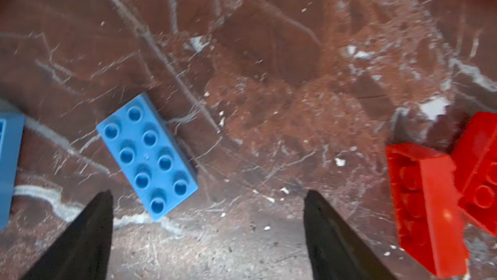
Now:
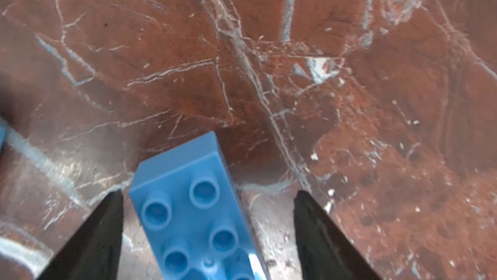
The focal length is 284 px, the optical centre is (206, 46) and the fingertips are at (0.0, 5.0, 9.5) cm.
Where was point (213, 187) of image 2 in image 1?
[138, 110]
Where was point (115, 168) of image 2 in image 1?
[92, 127]
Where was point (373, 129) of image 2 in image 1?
[237, 70]
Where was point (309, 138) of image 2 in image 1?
[201, 84]
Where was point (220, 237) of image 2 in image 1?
[147, 137]
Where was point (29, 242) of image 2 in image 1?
[46, 185]
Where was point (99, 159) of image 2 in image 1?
[82, 123]
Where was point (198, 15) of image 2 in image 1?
[124, 29]
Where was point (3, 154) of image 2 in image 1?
[24, 134]
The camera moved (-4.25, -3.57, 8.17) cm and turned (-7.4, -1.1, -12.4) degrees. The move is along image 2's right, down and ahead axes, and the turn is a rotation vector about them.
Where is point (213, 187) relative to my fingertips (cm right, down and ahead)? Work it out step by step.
In image 1: (138, 110)
Lens distortion: small
With the camera's turn undone = (138, 110) rotated by (7.4, 1.1, 12.4) degrees = (137, 57)
Parallax in y = 57 - 187 = -130 px
Pixels from centre = 57 - 46 = 11 px
Depth = (focal length * move down - pixels from centre * move ahead) / parallax = (284 * (-3.57) - 11 * 8.17) / (-130) = (-1013.88 - 89.87) / (-130) = -1103.75 / (-130) = 8.5 cm
Right of the camera: about 0.2 cm
Down from the camera: about 3.9 cm
From the fingertips = (right, down, depth) - fingertips = (0.2, 3.9, 8.5) - (0.0, 5.0, 9.5) = (0.2, -1.1, -1.0) cm
Is that point where the fingertips would close? maybe
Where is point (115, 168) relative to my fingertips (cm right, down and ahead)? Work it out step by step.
In image 1: (92, 127)
Lens distortion: small
With the camera's turn undone = (92, 127) rotated by (7.4, 1.1, 12.4) degrees = (90, 64)
Parallax in y = 64 - 168 = -104 px
Pixels from centre = 64 - 46 = 18 px
Depth = (focal length * move down - pixels from centre * move ahead) / parallax = (284 * (-3.57) - 18 * 8.17) / (-104) = (-1013.88 - 147.06) / (-104) = -1160.94 / (-104) = 11.2 cm
Right of the camera: about -3.6 cm
Down from the camera: about 4.5 cm
From the fingertips = (right, down, depth) - fingertips = (-3.6, 4.5, 11.2) - (0.0, 5.0, 9.5) = (-3.6, -0.5, 1.7) cm
Is that point where the fingertips would close? no
